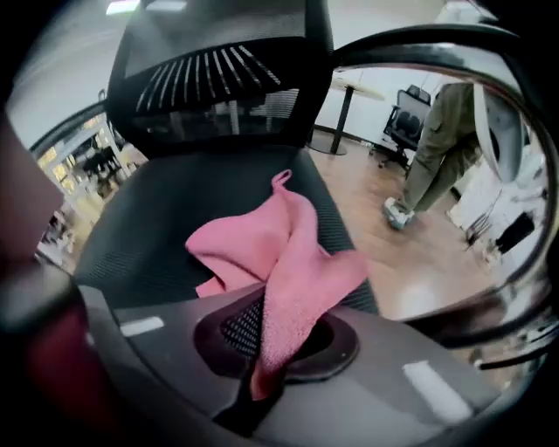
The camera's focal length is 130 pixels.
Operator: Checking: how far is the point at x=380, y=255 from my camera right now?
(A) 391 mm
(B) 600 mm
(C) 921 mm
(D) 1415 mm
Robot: B
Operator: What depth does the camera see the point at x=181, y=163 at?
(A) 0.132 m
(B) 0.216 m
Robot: B
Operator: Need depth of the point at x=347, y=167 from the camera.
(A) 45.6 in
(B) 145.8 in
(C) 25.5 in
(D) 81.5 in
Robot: A
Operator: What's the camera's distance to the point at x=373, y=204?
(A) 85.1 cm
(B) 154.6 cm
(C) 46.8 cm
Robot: A
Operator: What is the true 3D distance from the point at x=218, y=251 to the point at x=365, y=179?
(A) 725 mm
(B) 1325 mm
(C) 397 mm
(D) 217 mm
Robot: B
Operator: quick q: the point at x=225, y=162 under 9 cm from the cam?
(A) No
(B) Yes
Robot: A
